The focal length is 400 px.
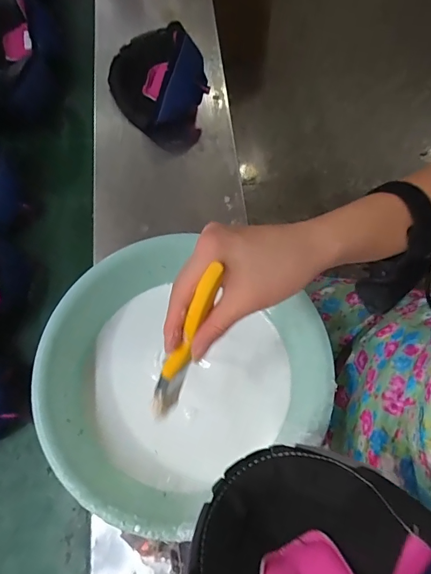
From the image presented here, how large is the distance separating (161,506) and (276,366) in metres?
0.206

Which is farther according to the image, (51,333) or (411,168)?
(411,168)

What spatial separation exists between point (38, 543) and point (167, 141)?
60.9cm

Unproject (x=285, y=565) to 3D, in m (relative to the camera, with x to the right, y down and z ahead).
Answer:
(0.049, 0.194, 0.276)

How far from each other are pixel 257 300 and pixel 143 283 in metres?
0.260

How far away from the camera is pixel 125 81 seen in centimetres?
69.9

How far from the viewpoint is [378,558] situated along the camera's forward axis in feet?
0.836

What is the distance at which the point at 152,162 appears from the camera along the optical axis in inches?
25.41

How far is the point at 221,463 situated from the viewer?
45.3 cm

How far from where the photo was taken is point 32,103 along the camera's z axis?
660 millimetres

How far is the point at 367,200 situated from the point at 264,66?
4.336 ft

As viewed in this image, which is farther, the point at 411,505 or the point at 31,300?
the point at 31,300

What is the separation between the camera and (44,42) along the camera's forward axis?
0.685m

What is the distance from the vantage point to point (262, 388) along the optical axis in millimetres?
492

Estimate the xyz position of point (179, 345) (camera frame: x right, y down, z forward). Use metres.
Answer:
(-0.027, 0.045, 0.302)

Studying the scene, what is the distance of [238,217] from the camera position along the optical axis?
62.8 centimetres

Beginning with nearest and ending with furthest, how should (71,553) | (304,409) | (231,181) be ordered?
(304,409) → (71,553) → (231,181)

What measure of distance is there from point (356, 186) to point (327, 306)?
1.183 meters

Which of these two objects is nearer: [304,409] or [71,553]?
[304,409]

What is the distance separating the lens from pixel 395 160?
1512mm

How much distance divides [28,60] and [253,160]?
3.430ft

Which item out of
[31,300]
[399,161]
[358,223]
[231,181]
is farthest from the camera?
[399,161]

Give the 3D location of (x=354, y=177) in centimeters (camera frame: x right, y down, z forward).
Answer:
(54.7, -43.1, 155.4)
